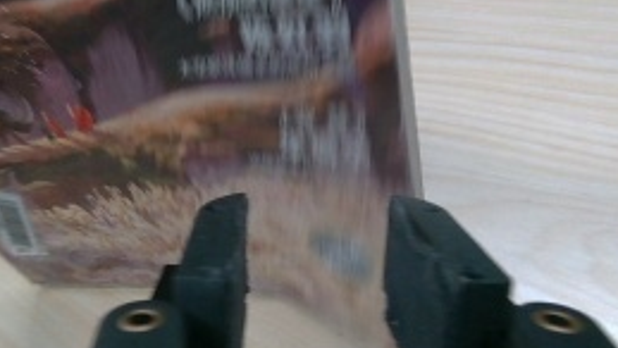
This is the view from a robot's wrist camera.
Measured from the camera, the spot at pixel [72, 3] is 12.9 centimeters away.
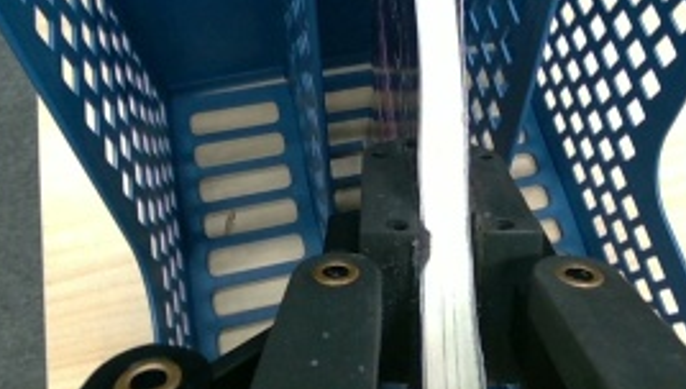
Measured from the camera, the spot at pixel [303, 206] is 36.2 centimeters away.
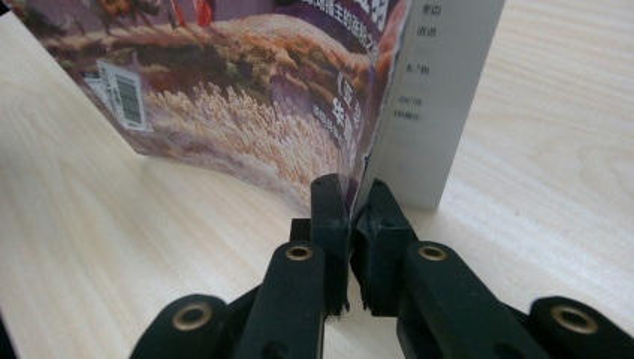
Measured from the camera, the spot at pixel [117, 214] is 19.2 centimeters away.
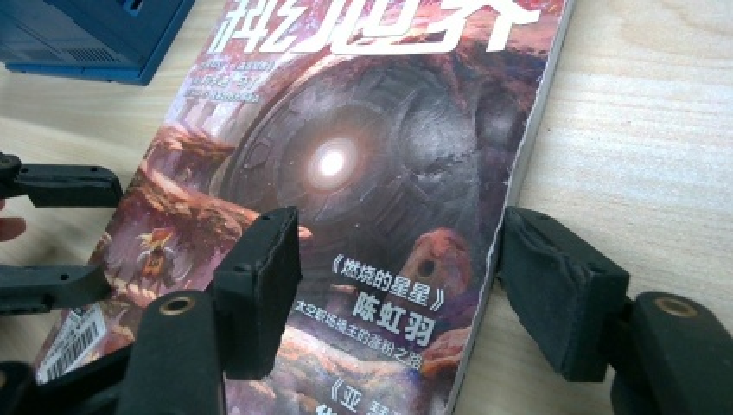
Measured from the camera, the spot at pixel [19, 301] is 15.0 centimeters away.
